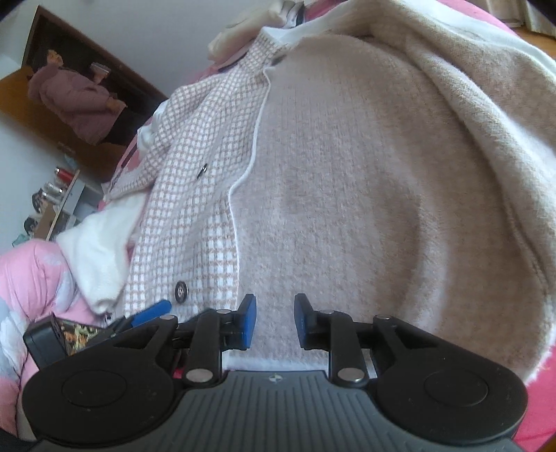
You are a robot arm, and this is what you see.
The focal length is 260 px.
Input: Give the depth of the point at x=302, y=119 relative to the camera. (Unit: cm) A rough figure will do. Don't use digits.
Output: Twenty-eight centimetres.
Input: Depth to the point at x=307, y=270, please. (Unit: cm) A rough figure will do. Don't use digits.
Output: Twenty centimetres.
Input: Can you tell how far the point at x=238, y=107 is from the camera, in cm? A rough figure will do. Don't use digits.
Output: Forty centimetres.
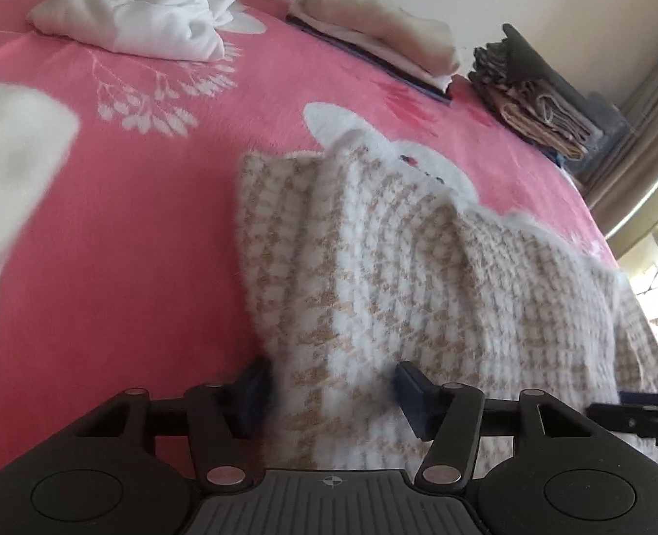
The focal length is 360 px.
Input: Give the depth of the houndstooth sweater located at x=421, y=296 relative to the camera. (Unit: cm) A rough figure will do. Don't use digits.
Output: Sixteen centimetres.
Input: Depth to the pink blanket located at x=137, y=256, please. (Unit: cm) A rough figure will do. Don't use digits.
Output: Fifteen centimetres.
Input: Can you tell how far the point at x=104, y=165 is from the camera, in cm? A rough figure will do. Don't use digits.
Output: Seventeen centimetres.
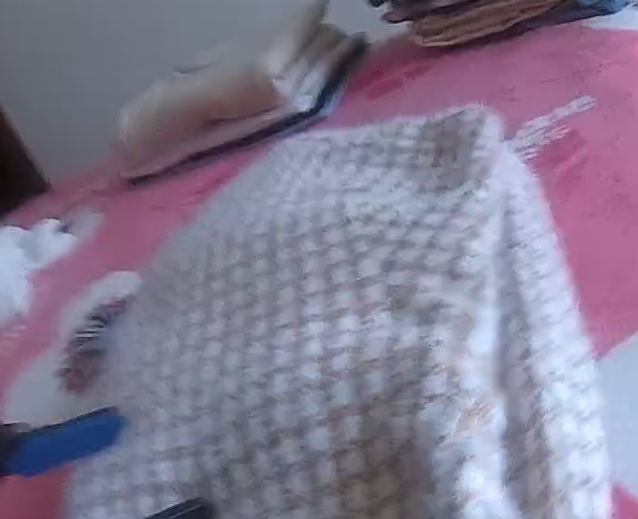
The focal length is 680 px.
Input: Give the depth of the sweater located at x=337, y=354 relative to the camera. (Unit: cm) A rough figure will do. Don't use digits.
Output: Twenty-five centimetres.
Input: Depth to the point at x=623, y=484, please. (Unit: cm) A rough figure will do. Don't use digits.
Output: Twenty-one centimetres.
Input: Can you tell how far the point at x=34, y=78 is from the camera, in cm? A rough figure will do. Don't use digits.
Output: One hundred ninety-four centimetres.
